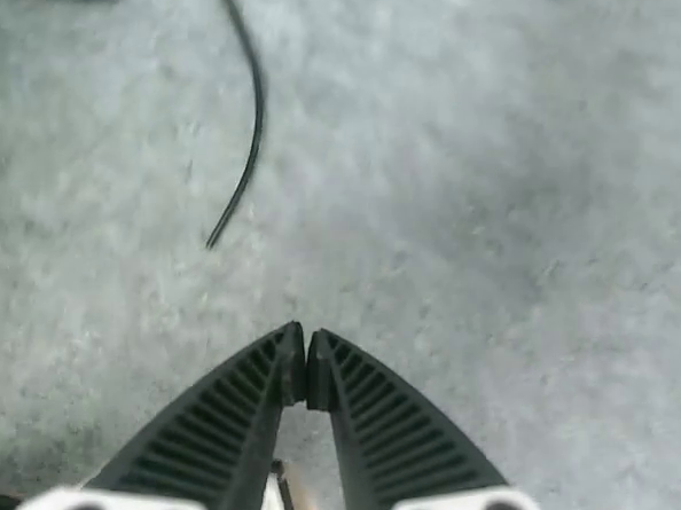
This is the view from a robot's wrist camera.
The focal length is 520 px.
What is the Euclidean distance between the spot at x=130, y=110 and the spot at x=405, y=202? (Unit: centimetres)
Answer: 13.0 cm
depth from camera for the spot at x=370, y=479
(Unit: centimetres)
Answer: 8.5 cm
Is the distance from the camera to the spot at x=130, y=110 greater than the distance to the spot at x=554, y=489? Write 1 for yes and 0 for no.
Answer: 0
